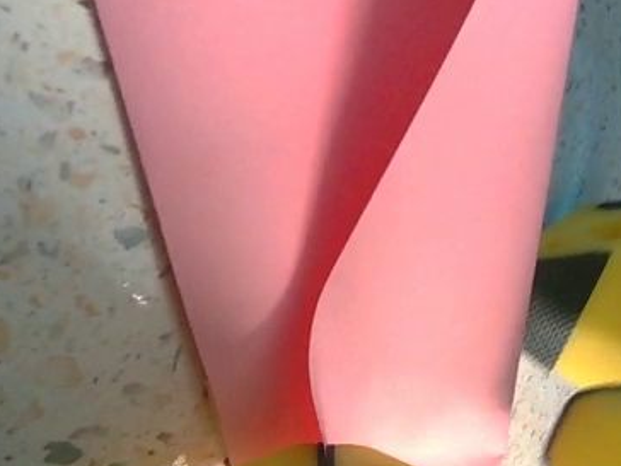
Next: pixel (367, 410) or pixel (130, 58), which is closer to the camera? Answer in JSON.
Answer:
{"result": "pixel (130, 58)"}
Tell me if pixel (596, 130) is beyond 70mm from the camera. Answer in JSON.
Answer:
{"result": true}
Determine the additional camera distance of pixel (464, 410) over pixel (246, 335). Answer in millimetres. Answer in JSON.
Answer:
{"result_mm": 22}
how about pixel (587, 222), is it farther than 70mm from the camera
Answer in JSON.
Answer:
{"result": true}
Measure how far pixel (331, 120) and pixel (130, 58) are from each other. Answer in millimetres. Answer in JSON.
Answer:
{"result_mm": 25}
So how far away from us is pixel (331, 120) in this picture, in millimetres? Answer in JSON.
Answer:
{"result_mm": 80}
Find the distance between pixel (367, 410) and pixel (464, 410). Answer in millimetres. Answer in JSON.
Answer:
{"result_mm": 20}
